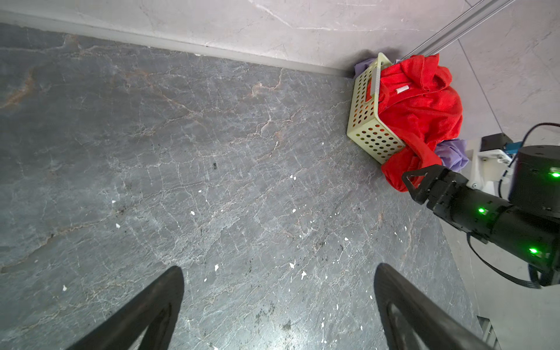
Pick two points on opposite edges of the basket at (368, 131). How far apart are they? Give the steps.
Real size ≈ 21.7 cm
Edges: (364, 71), (379, 162)
Apparent size = sqrt((379 - 364)^2 + (162 - 71)^2) = 92 px
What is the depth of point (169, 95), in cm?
27.7
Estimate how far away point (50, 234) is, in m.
0.184
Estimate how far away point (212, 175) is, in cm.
27.6
